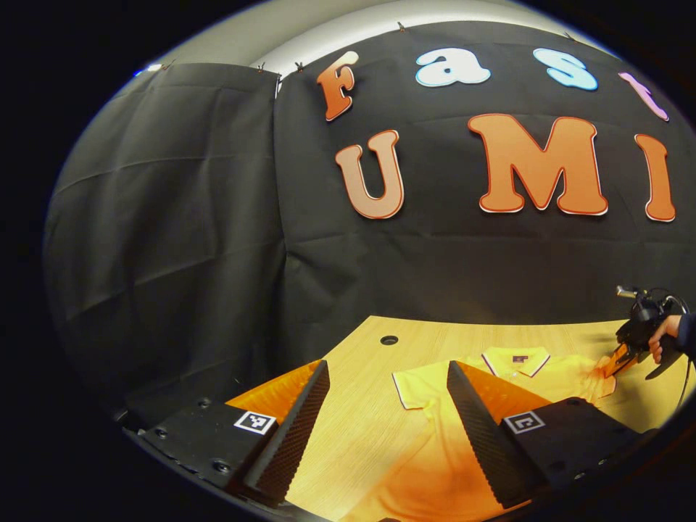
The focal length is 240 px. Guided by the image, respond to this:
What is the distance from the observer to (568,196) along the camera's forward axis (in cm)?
36.0

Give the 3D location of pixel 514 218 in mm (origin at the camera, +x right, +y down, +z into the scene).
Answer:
(428, -131, 483)

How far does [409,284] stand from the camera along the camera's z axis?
72.8cm

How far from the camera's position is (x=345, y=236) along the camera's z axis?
0.82 metres

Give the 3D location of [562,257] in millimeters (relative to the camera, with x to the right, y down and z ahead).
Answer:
(568, -16, 422)

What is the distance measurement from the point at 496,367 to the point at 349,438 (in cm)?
37.7

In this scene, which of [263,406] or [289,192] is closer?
[263,406]

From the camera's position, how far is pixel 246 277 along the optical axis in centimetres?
74.7

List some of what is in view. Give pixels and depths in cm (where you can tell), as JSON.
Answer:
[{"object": "shirt", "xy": [425, 443]}, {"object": "tabletop", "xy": [389, 339], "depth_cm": 65.9}, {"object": "table", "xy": [359, 405], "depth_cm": 39.7}]

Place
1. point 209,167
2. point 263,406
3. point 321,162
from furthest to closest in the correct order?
1. point 321,162
2. point 209,167
3. point 263,406

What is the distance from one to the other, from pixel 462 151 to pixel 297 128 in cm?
71.9

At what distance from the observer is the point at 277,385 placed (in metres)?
0.11

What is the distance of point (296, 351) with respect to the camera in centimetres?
87.3

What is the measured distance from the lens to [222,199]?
703mm

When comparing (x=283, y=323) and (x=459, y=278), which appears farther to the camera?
(x=283, y=323)

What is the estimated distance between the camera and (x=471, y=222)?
1.835ft

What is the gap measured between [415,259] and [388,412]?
1.639 feet

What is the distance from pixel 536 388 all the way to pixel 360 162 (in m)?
0.86
